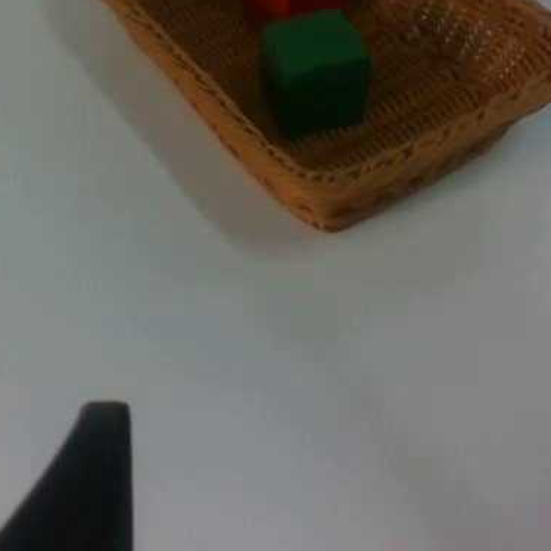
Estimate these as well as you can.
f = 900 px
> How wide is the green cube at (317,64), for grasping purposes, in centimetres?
I'd say 6.6 cm.
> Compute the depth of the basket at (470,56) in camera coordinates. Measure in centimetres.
Close to 54.6 cm.
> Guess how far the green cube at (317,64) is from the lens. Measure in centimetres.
About 49.8 cm.
